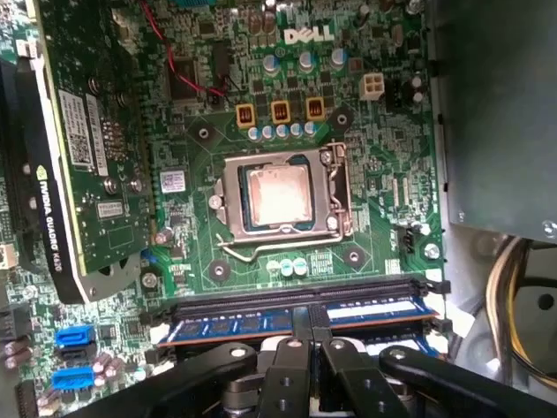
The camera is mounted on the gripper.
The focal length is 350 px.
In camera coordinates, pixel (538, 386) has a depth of 19.6 cm.
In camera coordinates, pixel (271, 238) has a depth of 19.0 cm.
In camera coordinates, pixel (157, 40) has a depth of 18.7 cm.
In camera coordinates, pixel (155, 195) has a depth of 19.2 cm.
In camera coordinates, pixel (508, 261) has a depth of 18.6 cm.
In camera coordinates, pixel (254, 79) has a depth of 18.8 cm.
